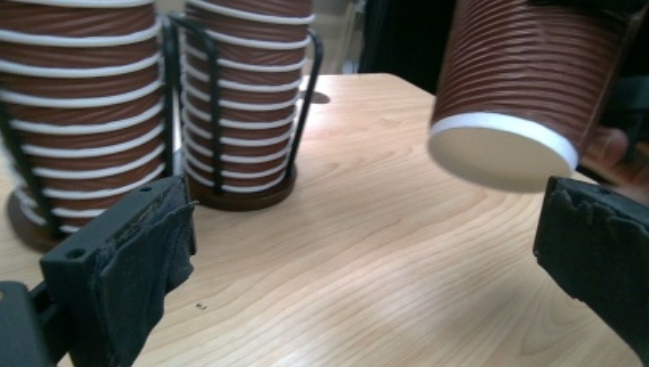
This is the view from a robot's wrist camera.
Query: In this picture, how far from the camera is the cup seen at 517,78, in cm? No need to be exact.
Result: Maybe 13 centimetres.
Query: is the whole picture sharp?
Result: no, it's a bit soft and blurry
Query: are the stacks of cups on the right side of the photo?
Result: no, they're on the left
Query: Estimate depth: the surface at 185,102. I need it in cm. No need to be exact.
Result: The surface at 185,102 sits about 25 centimetres away.
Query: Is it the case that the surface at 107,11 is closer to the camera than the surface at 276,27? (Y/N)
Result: Y
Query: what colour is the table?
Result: it's a light tan wood colour.
